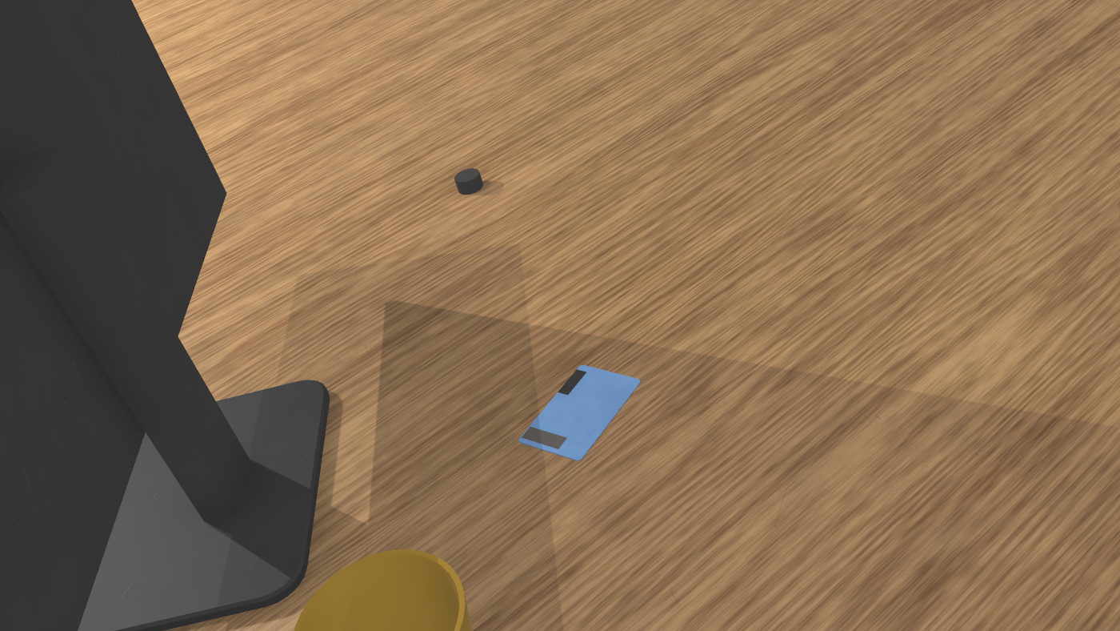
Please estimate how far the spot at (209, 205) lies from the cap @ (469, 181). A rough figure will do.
The actual distance between the spot at (209, 205) and the cap @ (469, 181) is close to 254 mm.

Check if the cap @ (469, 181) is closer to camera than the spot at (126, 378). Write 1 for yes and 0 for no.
0

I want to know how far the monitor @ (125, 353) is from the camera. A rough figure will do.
From the lens, the monitor @ (125, 353) is about 637 mm away.

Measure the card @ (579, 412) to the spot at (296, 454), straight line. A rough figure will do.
A string stretched from the card @ (579, 412) to the spot at (296, 454) would measure 212 mm.

